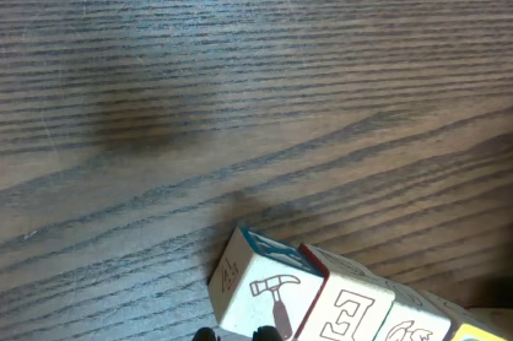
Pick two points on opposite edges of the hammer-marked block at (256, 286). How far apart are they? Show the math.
Real size ≈ 3.8 cm
Edges: (217, 267), (306, 311)
Size in the image = √((306 − 217)² + (311 − 267)²) = 99 px
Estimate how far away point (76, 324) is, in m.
0.161
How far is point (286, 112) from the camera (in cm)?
15.1
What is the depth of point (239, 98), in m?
0.146
